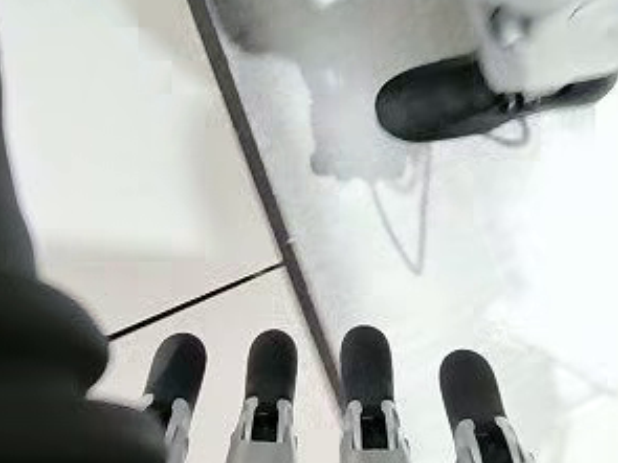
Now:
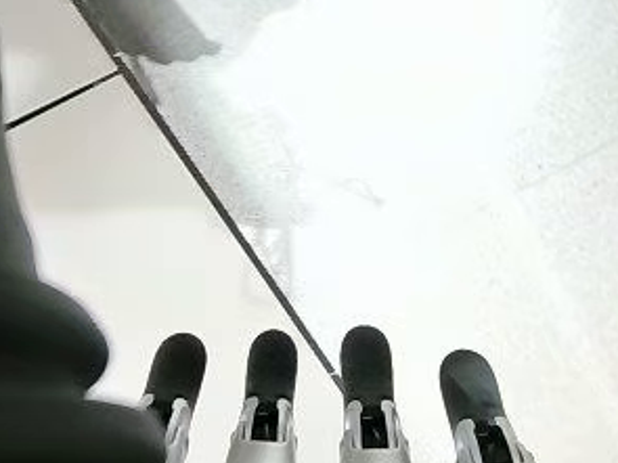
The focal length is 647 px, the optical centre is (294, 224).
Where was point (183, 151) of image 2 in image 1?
[327, 350]
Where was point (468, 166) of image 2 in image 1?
out of view
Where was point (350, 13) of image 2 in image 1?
[535, 254]
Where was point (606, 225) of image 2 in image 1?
out of view
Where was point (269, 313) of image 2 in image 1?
out of view
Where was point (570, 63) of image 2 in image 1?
out of view
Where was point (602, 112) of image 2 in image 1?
out of view
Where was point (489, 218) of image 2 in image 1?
out of view
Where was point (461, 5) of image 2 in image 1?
out of view
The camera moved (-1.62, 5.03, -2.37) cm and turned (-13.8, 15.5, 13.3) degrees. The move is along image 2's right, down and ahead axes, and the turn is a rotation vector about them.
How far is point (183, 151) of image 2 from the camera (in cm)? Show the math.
In image 1: (327, 350)
Lens distortion: small
Corrected for the turn = (327, 350) rotated by (13.8, -15.5, -13.3) degrees = (162, 203)
Disparity in y = 203 - 151 = 52 px
Pixels from centre = 203 - 224 = -21 px
Depth = (focal length * move down - pixels from centre * move ahead) / disparity = (647 * 5.03 - (-21) * (-2.37)) / 52 = (3254.41 - 49.77) / 52 = 3204.64 / 52 = 61.6 cm
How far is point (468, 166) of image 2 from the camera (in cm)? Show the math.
In image 1: out of view, so can't triangulate
Depth: about 63.3 cm
